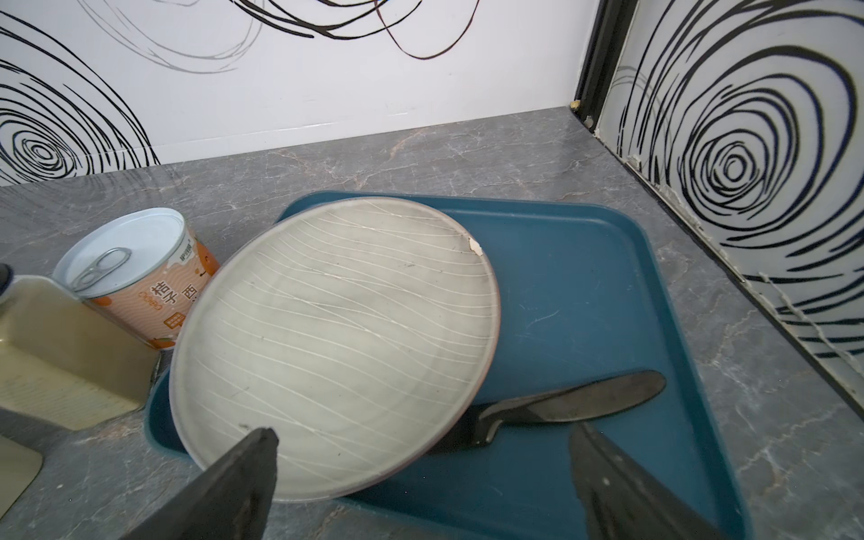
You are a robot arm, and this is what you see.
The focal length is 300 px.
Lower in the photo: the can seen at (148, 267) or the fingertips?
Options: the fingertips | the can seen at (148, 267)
the fingertips
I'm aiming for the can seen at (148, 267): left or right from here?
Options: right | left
left
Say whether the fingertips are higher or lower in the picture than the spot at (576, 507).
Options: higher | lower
higher
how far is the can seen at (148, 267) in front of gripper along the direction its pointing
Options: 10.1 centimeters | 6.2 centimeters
10.1 centimeters
